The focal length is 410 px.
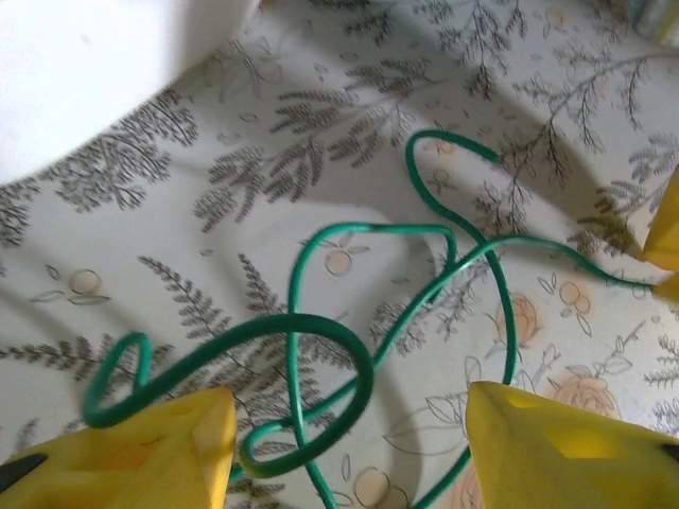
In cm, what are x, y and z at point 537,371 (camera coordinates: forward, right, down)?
(13.9, 6.6, 4.0)

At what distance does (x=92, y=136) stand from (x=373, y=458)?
123 millimetres

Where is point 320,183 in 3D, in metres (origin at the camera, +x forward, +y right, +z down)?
(0.139, -0.007, -0.024)

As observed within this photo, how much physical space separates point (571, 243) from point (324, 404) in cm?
11.1

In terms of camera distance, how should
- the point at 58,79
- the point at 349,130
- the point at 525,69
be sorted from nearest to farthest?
1. the point at 58,79
2. the point at 349,130
3. the point at 525,69

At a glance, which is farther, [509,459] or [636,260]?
[636,260]

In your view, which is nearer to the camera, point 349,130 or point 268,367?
point 268,367

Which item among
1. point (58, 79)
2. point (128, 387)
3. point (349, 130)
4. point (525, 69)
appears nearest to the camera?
point (58, 79)

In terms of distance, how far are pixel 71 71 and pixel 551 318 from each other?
0.518 feet

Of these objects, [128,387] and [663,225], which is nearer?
[128,387]

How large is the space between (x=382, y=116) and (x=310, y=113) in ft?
0.088

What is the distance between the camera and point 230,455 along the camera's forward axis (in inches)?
3.42

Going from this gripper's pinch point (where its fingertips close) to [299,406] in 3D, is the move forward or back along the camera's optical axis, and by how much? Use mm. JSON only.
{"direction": "forward", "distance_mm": 23}

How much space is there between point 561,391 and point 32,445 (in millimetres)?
156

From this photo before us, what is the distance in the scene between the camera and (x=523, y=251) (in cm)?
15.1

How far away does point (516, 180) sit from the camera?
15.9 cm

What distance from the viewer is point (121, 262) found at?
11.8cm

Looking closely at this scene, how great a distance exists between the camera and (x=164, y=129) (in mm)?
131

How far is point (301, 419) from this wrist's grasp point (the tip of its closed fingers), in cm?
2.9

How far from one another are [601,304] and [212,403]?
141 mm

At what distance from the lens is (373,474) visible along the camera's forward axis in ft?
0.388

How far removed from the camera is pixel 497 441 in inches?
2.86

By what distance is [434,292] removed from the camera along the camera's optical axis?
13.8 centimetres

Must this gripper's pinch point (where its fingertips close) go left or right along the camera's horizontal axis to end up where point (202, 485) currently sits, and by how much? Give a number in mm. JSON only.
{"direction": "left", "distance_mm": 26}

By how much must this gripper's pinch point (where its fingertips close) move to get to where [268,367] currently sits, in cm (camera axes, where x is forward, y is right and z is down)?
(2.6, -2.3, -0.2)

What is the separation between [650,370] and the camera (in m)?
0.150

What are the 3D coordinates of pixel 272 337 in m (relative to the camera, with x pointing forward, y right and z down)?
(0.122, -0.021, 0.024)
